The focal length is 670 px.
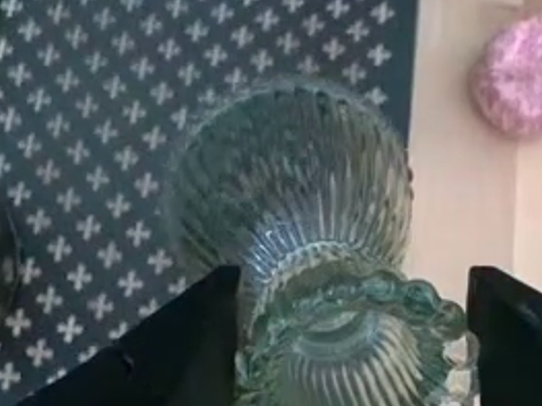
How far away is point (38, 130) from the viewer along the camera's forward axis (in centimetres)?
22.2

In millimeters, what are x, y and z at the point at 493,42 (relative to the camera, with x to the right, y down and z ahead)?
(118, -85, 346)

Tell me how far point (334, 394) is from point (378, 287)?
0.02 m

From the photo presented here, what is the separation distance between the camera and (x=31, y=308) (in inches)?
8.30

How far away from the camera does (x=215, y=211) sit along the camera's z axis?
0.429 ft

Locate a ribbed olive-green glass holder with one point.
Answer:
[316,287]

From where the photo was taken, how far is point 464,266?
0.36 m

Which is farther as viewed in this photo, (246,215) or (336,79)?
(336,79)

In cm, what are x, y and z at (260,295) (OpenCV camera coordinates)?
(-0.2, 1.5, 10.8)

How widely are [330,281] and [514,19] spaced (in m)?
0.34

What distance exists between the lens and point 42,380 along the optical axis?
20.6 centimetres

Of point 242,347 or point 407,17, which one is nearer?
point 242,347

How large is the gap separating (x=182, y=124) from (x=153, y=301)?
59 millimetres

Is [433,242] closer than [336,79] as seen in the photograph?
No

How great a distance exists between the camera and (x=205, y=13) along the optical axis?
23.2 centimetres

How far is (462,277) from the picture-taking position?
0.35 m

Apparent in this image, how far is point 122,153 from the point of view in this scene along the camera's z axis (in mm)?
222

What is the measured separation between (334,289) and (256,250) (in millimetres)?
24
